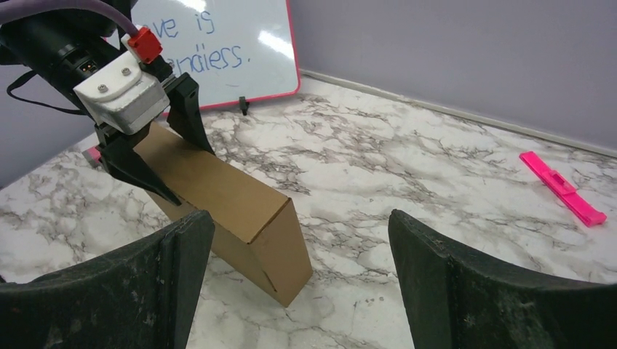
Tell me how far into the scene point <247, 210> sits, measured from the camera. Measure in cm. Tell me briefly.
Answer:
30.3 cm from the camera.
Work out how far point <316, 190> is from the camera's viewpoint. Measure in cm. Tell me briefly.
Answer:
About 55.3 cm.
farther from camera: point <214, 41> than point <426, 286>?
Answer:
Yep.
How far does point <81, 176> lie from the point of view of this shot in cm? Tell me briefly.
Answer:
63.2 cm, roughly.
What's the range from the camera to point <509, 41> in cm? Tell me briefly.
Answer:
Looks like 55.0 cm.
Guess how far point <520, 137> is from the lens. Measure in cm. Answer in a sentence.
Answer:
It's roughly 60.0 cm from the lens.
